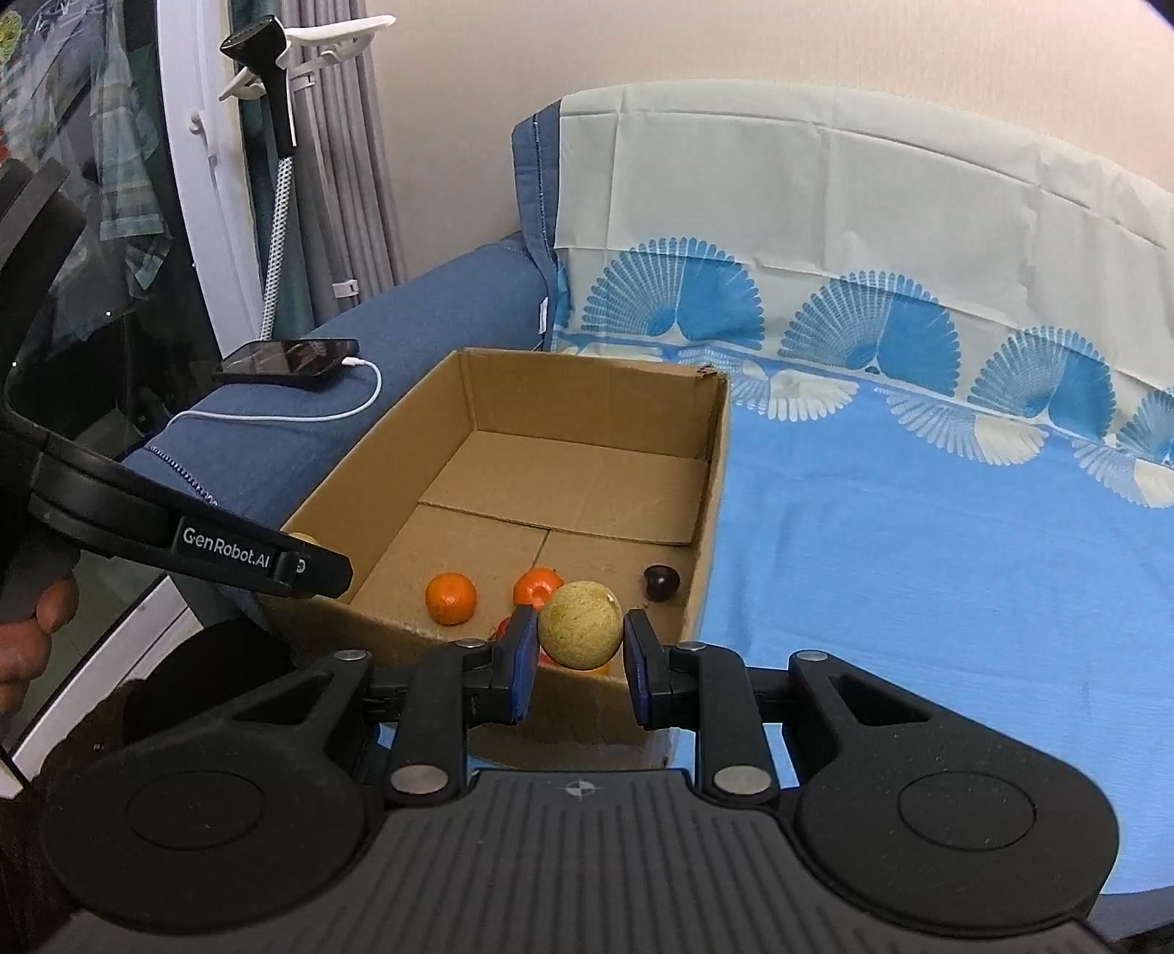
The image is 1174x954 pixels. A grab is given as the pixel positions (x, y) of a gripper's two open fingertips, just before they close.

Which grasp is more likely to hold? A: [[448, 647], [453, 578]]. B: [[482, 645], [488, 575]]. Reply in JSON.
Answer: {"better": "A", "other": "slips"}

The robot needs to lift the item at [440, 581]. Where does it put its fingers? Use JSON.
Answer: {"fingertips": [[419, 622], [492, 598]]}

